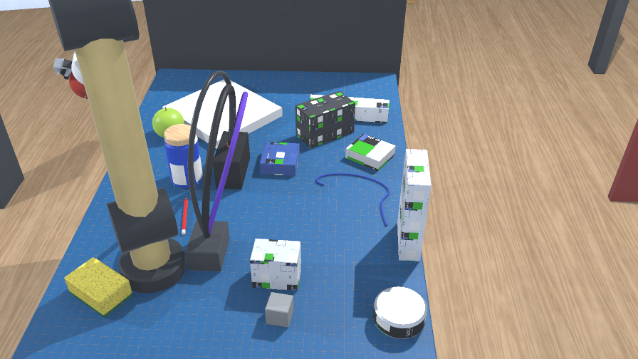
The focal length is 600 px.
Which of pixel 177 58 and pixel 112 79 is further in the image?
pixel 177 58

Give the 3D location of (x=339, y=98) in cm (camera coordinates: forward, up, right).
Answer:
(138.3, 18.5, 4.7)

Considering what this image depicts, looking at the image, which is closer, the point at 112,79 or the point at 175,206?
the point at 112,79

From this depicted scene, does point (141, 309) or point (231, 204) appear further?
point (231, 204)

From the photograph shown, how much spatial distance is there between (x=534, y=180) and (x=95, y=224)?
1.775 m

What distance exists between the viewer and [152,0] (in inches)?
60.97

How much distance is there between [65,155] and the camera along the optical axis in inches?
98.62

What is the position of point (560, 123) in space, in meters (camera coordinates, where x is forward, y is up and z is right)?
(2.716, 0.252, 1.088)

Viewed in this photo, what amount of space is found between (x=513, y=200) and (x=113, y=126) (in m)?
1.765

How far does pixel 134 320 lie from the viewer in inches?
38.77

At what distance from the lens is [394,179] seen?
128.1cm

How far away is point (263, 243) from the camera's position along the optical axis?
1028 millimetres

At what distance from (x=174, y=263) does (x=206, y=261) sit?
0.054m

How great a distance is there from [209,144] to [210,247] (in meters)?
0.179

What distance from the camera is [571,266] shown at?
79.49 inches

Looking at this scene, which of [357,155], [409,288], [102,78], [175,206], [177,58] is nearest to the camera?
[102,78]

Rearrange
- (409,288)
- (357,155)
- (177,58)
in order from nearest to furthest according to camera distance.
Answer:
(409,288), (357,155), (177,58)

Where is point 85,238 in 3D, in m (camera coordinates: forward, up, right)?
(1.136, -0.111, -0.440)

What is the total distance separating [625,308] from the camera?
187.9 cm

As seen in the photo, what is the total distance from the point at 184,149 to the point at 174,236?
0.244m

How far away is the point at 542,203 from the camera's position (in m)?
2.277

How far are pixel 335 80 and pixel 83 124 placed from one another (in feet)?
5.034

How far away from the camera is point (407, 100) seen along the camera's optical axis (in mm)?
2867
